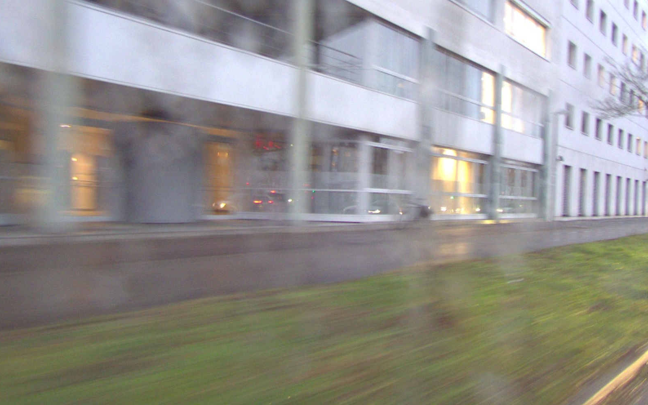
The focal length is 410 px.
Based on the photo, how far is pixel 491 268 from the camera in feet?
20.7

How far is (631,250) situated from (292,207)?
832 centimetres

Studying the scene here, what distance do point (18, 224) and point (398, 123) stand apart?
1049cm

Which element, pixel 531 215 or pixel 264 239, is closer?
pixel 264 239

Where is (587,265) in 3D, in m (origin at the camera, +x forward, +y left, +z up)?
(7.23, -4.85, -1.13)

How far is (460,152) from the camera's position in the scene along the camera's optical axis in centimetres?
1625

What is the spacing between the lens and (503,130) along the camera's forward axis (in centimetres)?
1768

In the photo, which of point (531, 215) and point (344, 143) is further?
point (531, 215)

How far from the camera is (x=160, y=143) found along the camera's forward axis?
34.5 ft

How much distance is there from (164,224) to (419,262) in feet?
22.0

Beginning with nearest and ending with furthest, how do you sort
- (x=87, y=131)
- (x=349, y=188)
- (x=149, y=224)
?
(x=149, y=224) → (x=349, y=188) → (x=87, y=131)

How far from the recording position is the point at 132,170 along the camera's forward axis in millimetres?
10537

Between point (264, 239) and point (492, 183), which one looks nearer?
point (264, 239)

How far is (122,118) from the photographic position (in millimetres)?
13031

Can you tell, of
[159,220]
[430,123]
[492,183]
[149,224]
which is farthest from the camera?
[492,183]

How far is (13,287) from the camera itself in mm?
4262

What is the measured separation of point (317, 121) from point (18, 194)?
279 inches

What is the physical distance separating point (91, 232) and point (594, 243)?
11.3 m

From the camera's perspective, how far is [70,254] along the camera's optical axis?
6.32 m

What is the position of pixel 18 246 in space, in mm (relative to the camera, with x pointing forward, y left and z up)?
(6965, 5068, -710)

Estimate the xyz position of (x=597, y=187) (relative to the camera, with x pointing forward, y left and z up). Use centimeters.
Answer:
(2688, -1869, 99)

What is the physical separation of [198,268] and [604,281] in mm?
6137

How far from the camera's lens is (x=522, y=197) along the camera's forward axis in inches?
780
